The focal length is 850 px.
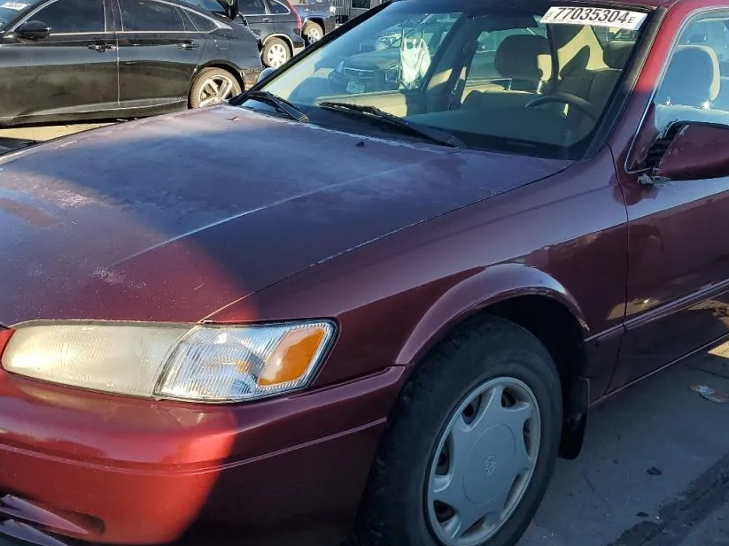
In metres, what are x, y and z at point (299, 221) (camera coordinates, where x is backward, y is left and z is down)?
(-2.14, 0.16, -0.13)

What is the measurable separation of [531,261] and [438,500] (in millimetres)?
678

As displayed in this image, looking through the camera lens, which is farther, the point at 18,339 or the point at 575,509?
the point at 575,509

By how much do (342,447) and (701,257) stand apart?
5.21ft

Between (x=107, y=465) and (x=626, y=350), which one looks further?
(x=626, y=350)

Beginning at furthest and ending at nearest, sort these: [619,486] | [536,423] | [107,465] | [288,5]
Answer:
[288,5], [619,486], [536,423], [107,465]

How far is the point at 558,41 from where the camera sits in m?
3.01

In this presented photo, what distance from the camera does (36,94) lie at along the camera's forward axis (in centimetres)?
794

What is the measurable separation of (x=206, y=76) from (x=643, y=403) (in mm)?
6847

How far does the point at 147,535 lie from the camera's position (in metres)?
1.84

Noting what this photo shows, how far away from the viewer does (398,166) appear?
2503 mm

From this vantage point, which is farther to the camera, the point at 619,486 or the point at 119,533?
the point at 619,486

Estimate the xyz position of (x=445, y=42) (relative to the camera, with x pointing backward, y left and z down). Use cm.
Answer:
(-342, -33, -93)

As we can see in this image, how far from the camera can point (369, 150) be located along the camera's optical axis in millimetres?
2672

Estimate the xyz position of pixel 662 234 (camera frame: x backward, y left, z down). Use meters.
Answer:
(-2.71, -0.96, -0.12)

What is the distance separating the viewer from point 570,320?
248 cm

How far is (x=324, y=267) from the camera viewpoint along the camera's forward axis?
6.46 ft

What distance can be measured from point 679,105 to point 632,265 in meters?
0.68

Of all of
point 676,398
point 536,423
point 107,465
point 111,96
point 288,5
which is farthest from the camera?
point 288,5

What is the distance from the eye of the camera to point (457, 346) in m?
2.15

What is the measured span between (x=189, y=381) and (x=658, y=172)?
1.60 meters

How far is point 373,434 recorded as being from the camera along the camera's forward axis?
2015 millimetres

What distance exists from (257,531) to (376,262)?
2.16 ft
